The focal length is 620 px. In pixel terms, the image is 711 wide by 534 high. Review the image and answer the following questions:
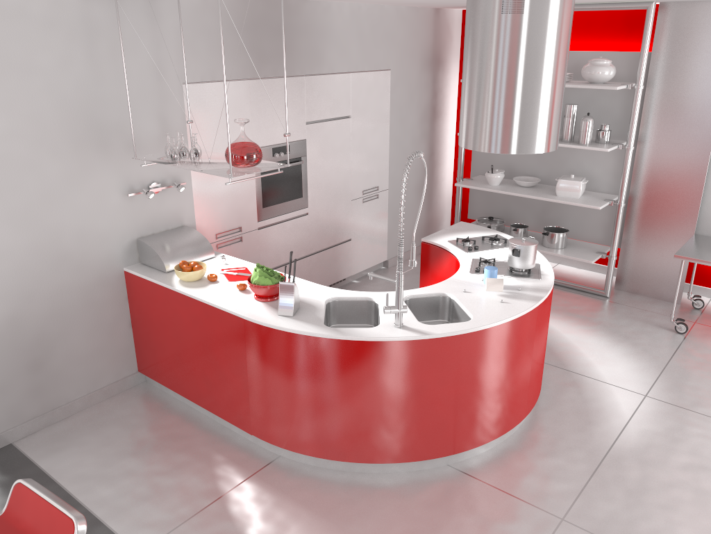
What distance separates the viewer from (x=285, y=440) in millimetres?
3541

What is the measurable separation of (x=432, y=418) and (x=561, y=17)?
2.41 metres

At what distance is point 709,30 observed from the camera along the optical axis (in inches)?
197

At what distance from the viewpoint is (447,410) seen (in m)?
3.39

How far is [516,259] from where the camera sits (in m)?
3.98

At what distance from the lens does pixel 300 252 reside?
5.48 m

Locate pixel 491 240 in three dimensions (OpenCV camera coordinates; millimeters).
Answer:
(1015, -195, 4604)

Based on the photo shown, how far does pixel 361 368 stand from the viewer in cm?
324

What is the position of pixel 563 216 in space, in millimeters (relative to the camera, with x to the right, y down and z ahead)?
(2117, -513, 6269)

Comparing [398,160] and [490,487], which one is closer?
[490,487]

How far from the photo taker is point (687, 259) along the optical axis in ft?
16.2

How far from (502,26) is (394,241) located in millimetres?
3283

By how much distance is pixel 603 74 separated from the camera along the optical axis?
5.28 m

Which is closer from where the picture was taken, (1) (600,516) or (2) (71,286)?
(1) (600,516)

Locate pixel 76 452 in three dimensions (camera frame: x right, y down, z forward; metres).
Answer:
(-1.67, 1.11, 3.69)

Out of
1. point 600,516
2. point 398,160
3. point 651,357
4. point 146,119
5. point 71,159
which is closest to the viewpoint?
point 600,516

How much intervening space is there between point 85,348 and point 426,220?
13.5 ft

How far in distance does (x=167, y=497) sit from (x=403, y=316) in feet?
5.28

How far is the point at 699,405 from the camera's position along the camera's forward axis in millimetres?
4153

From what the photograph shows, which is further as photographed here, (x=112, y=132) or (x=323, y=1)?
(x=323, y=1)

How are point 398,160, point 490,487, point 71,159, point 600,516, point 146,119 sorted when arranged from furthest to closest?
point 398,160 → point 146,119 → point 71,159 → point 490,487 → point 600,516

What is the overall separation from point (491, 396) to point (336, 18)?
3.42 meters

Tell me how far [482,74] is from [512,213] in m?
3.09
